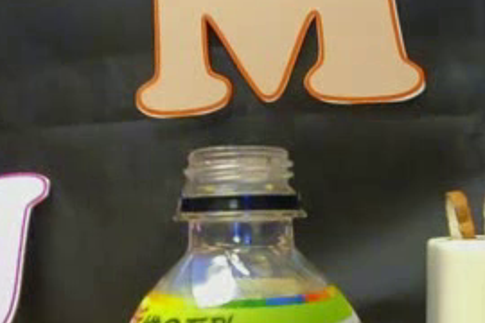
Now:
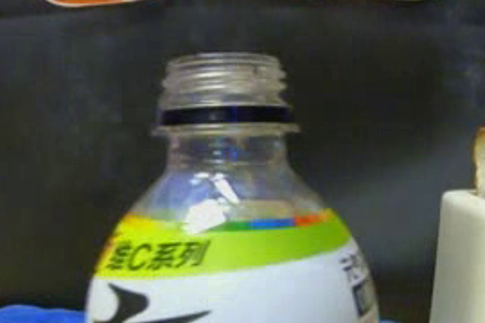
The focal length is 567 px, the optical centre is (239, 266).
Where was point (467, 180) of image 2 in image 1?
[443, 230]
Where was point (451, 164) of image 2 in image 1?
[432, 220]
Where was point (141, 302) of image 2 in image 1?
moved
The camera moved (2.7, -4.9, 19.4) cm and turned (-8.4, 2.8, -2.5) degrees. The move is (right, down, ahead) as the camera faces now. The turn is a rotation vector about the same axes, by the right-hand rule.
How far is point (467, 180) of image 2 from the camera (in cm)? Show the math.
Same point in image 1: (443, 230)
Lens distortion: too large to triangulate
Depth ≈ 47.1 cm
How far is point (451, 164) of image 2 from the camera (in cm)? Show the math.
Same point in image 1: (432, 220)
Lens distortion: too large to triangulate
Depth ≈ 47.0 cm
